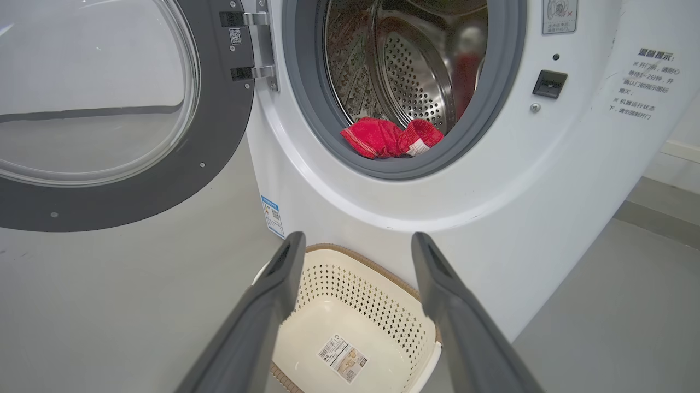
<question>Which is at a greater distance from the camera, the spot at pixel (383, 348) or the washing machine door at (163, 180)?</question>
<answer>It's the spot at pixel (383, 348).</answer>
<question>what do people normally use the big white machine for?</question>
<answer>it's normally used for washing clothes.</answer>
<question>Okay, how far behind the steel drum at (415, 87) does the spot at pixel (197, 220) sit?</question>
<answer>110 mm more distance.</answer>
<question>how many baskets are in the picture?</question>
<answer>just one</answer>
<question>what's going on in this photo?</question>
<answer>a gripper is reaching toward an open white front-loading washer with some red fabric in it, and a cream basket sits on the floor below.</answer>
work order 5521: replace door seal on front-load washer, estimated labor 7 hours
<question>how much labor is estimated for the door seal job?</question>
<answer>7 hours</answer>
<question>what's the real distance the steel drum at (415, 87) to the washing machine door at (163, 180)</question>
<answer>Looks like 573 mm.</answer>
